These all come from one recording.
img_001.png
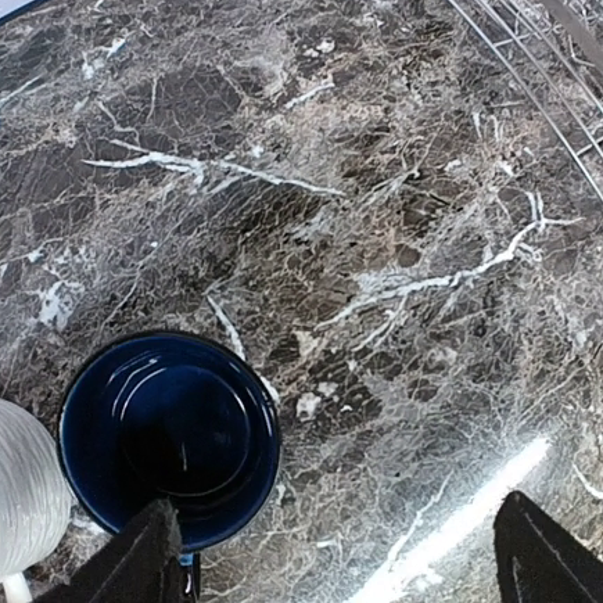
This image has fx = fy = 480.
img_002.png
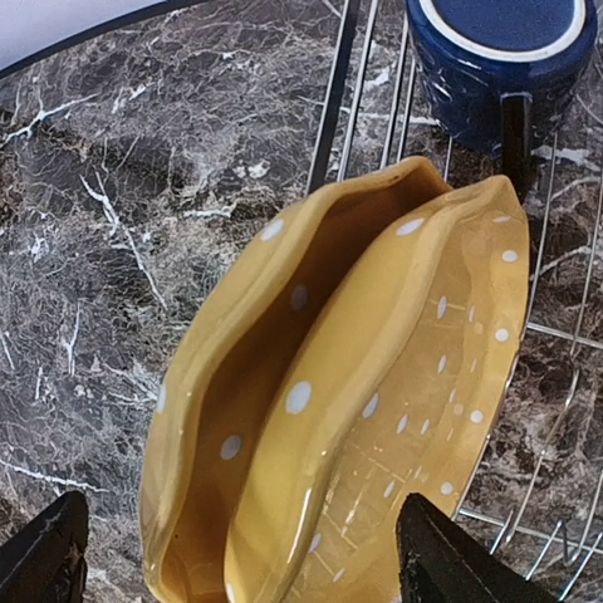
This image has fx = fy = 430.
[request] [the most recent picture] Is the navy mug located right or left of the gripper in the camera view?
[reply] Right.
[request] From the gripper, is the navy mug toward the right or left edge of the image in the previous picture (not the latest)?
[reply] Left.
